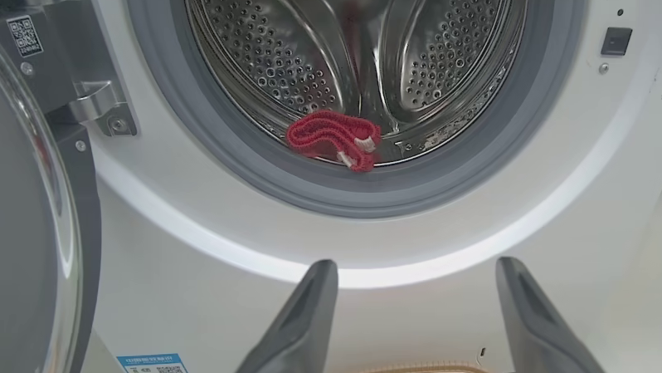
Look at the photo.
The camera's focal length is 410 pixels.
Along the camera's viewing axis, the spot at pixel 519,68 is 0.309 meters out.
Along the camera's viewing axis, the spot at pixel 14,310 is 0.220 meters out.
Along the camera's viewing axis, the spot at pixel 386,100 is 0.627 meters out.
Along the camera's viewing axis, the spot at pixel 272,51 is 0.630 meters out.
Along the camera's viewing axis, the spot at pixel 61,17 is 0.272 meters out.
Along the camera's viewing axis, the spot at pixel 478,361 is 0.465 meters out.
